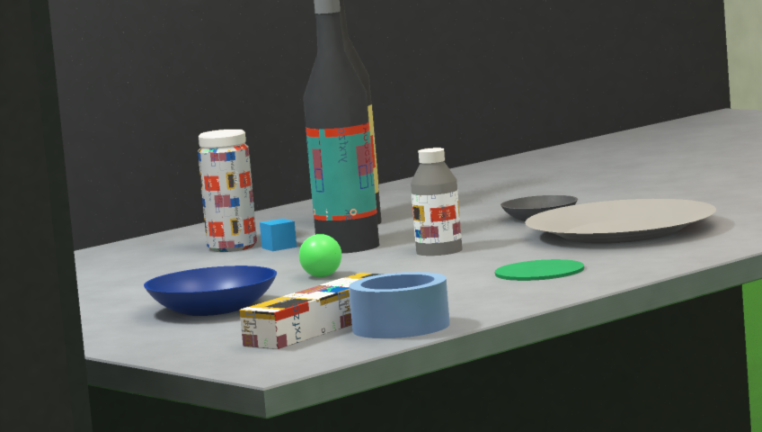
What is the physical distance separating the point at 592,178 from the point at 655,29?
0.529 m

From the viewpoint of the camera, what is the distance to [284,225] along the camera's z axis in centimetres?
338.3

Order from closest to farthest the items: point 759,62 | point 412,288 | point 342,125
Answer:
point 412,288 → point 342,125 → point 759,62

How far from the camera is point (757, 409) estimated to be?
194.84 inches

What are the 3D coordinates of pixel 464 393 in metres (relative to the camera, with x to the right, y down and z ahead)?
(0.118, 0.252, 3.973)

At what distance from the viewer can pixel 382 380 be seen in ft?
8.988

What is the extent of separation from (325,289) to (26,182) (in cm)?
51.1

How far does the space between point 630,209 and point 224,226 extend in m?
0.493

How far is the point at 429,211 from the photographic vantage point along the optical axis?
3.250 meters

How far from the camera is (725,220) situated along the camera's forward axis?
3.331 m

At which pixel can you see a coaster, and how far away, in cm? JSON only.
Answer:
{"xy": [539, 270], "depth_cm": 309.1}

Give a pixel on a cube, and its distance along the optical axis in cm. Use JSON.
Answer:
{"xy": [278, 234], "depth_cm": 338.0}

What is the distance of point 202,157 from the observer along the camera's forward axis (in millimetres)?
3389

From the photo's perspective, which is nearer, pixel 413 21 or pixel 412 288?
pixel 412 288

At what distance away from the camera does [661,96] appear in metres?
4.207

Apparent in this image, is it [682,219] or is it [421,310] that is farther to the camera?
[682,219]

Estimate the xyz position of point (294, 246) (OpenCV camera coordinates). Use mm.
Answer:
(-105, 37, 3392)

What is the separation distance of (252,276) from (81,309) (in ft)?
0.644

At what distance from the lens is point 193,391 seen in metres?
2.723
